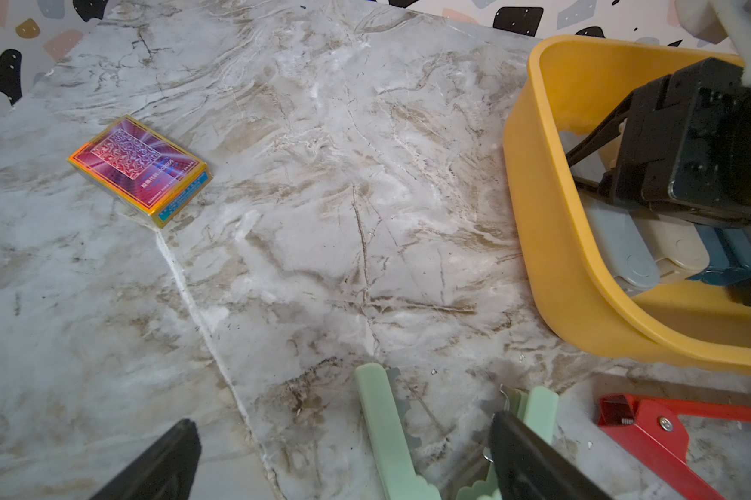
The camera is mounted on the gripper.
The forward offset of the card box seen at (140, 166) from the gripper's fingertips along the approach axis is seventeen centimetres.
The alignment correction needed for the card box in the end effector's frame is fifteen centimetres left and five centimetres up.
